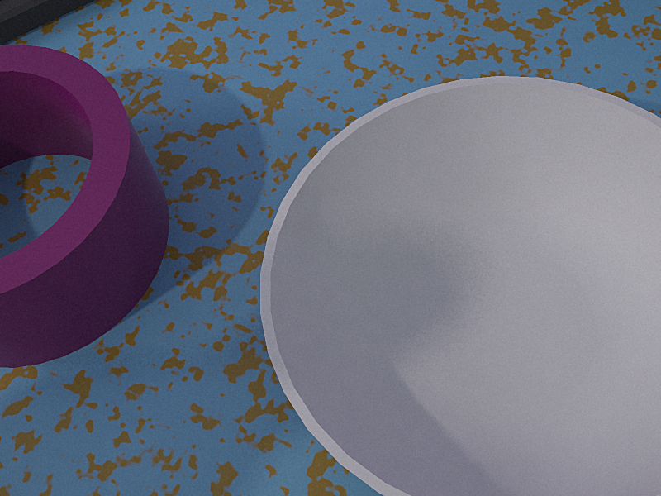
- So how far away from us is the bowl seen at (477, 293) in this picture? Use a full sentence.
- From where the picture was taken, the bowl seen at (477, 293) is about 0.281 m away.
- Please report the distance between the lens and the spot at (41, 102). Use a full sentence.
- The spot at (41, 102) is at a depth of 0.303 m.
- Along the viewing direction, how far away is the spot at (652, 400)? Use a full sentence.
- Along the camera's viewing axis, the spot at (652, 400) is 0.250 m out.
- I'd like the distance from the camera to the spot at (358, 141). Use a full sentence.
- The range from the camera to the spot at (358, 141) is 0.275 m.
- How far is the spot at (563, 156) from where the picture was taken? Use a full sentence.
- The spot at (563, 156) sits 0.284 m from the camera.
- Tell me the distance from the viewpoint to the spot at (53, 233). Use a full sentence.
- The depth of the spot at (53, 233) is 0.256 m.
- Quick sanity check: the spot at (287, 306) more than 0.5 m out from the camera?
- no
